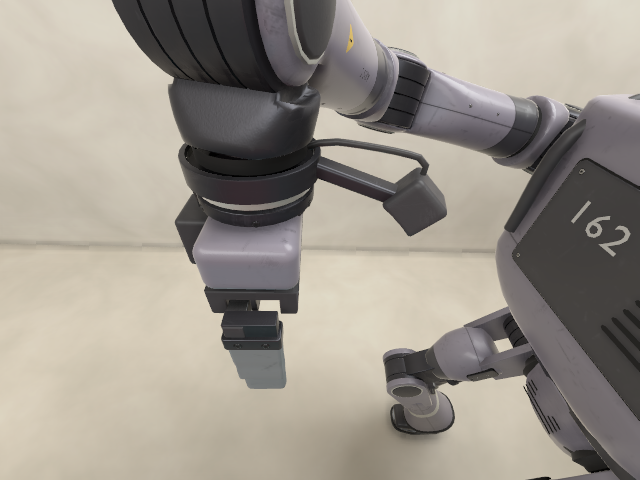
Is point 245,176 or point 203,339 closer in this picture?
point 245,176

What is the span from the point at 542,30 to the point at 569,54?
168mm

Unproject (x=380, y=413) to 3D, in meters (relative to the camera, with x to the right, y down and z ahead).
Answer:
(0.240, 0.690, 1.049)

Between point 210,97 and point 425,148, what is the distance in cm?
136.9

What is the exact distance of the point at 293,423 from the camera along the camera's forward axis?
1012 millimetres

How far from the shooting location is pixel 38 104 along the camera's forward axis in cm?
113.4

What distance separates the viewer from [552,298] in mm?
311

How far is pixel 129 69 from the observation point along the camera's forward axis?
105.5 cm

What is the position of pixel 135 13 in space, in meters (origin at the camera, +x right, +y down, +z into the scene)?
(-0.058, -0.071, 0.083)

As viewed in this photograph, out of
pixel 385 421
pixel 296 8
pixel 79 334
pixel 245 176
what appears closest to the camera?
pixel 296 8

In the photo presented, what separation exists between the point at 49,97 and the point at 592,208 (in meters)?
1.75

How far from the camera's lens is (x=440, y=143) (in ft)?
4.19

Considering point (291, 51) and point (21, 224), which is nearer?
point (291, 51)

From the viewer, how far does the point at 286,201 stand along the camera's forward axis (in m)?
0.13

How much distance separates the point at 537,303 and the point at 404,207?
0.33 meters

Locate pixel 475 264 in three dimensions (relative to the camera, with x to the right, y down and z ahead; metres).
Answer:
(0.999, 0.157, 1.696)

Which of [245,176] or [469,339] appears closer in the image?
[245,176]

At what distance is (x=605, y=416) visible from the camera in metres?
0.26

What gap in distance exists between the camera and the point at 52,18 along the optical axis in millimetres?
949

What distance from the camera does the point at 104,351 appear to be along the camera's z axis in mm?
1185

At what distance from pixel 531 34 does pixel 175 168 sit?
1.63 m

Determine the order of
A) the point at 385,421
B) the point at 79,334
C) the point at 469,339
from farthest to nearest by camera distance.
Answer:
the point at 79,334 > the point at 385,421 > the point at 469,339

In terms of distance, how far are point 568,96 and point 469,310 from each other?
42.51 inches
